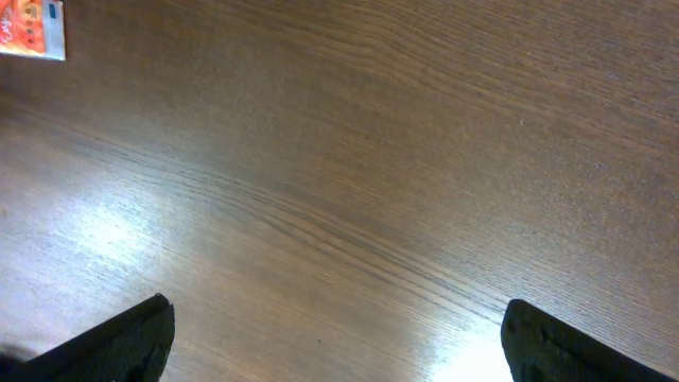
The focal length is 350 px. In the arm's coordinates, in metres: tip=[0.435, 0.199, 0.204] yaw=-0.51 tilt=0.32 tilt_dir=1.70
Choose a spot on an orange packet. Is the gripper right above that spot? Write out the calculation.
Orange packet: at (32, 17)
Where the gripper would land: (384, 189)
Error right in the picture ≈ -0.314 m
Error up in the picture ≈ 0.148 m
Picture right, in the arm's axes = (cos(yaw), sin(yaw)) = (cos(-0.51), sin(-0.51)) = (0.873, -0.488)
Picture up, in the arm's axes = (-sin(yaw), cos(yaw)) = (0.488, 0.873)
Move = error right × picture right + error up × picture up = -0.314 × (0.873, -0.488) + 0.148 × (0.488, 0.873) = (-0.202, 0.282) m
Goal = tip + move = (0.435, 0.199) + (-0.202, 0.282) = (0.233, 0.481) m
Distance to move = √((-0.202)² + 0.282²) = 0.347 m
Lined up (within 0.02 m)? 0.347 ≥ 0.02, so no
